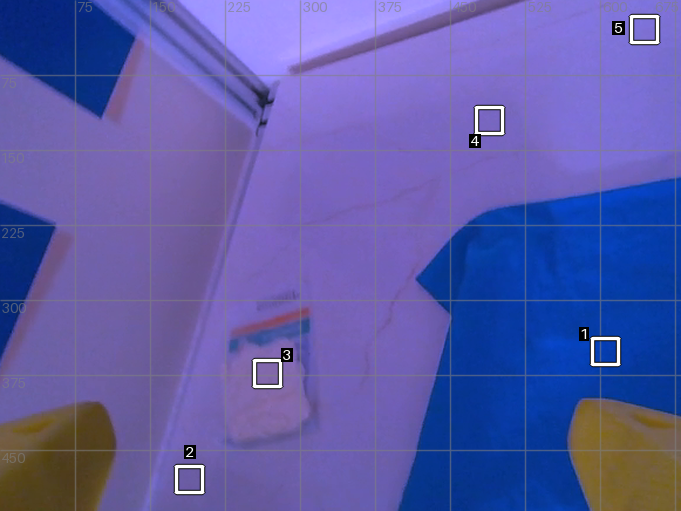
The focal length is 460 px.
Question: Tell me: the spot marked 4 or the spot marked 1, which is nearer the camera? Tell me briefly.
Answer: The spot marked 1, by the look of it.

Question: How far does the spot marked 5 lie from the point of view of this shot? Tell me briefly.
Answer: Close to 29.4 centimetres.

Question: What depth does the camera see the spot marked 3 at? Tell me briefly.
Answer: Roughly 35.4 centimetres.

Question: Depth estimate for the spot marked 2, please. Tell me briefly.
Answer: 36.6 centimetres.

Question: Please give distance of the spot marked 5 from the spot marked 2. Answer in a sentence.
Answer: That's roughly 45.8 centimetres.

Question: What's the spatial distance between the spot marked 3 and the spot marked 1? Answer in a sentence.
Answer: That's roughly 22.9 centimetres.

